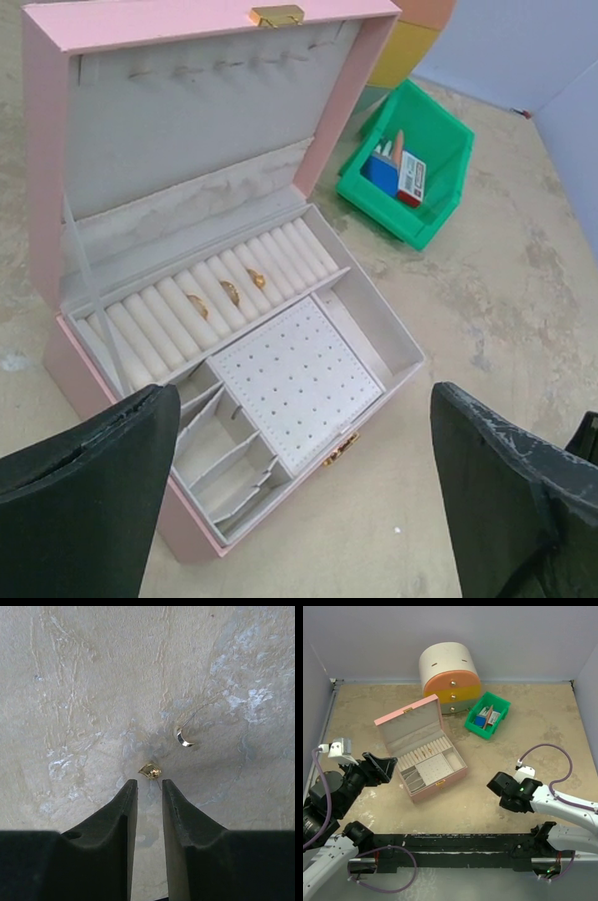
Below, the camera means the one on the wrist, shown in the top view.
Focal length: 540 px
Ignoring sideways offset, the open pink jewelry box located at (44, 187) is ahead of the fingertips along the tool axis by 12.7 centimeters.
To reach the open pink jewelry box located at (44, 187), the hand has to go left.
